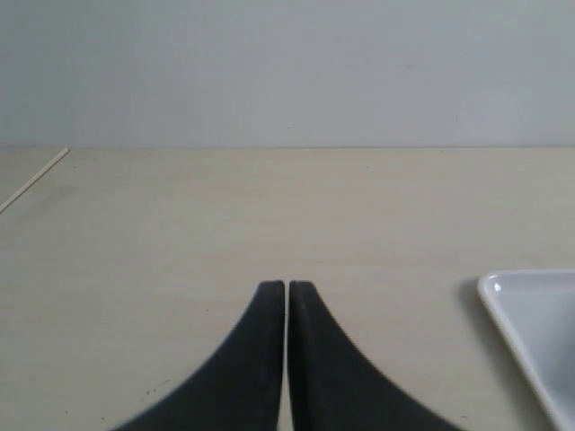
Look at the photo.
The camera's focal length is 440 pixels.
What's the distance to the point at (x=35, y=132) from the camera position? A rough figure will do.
approx. 64 cm
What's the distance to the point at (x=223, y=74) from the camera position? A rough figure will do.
approx. 59 cm
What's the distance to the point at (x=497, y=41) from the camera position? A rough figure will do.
approx. 56 cm
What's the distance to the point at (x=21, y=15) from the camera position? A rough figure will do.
approx. 55 cm
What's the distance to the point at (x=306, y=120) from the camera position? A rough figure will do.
approx. 62 cm
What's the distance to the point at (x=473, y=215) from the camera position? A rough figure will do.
approx. 50 cm
